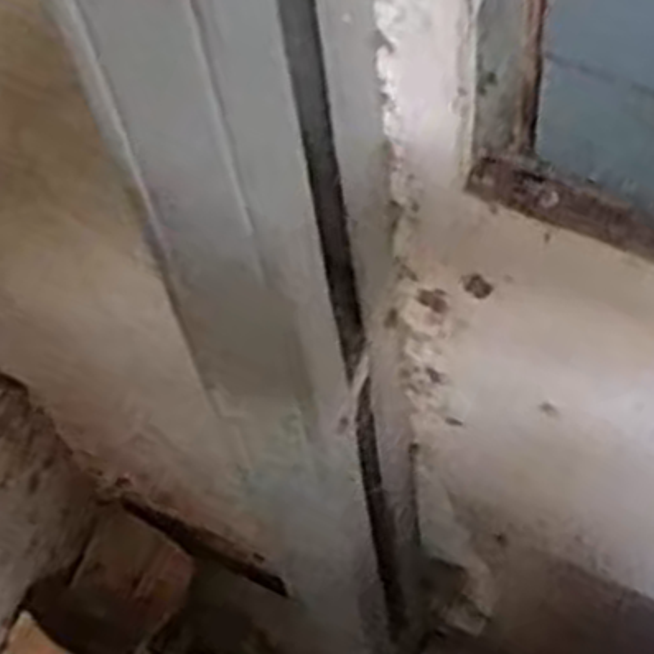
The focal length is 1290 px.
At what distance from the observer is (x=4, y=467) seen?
4.553ft

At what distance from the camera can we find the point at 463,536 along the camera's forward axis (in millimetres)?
1155

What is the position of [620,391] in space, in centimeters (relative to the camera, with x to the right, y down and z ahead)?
(17.6, 3.8, 76.4)

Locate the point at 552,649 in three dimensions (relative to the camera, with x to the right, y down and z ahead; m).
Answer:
(0.244, 0.349, 1.364)

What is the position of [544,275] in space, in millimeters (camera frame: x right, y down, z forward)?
(115, -27, 679)

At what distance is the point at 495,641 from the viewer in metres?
1.37

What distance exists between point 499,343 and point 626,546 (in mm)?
290

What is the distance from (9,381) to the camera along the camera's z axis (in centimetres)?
135.6

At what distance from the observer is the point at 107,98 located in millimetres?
501

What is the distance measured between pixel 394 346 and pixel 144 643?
0.82 meters

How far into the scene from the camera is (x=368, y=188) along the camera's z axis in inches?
25.81

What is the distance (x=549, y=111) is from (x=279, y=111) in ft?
0.57

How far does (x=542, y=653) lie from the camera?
136.4cm

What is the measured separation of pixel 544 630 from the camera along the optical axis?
1363 millimetres

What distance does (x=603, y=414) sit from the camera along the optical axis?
798 millimetres

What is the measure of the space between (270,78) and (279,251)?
0.369 feet
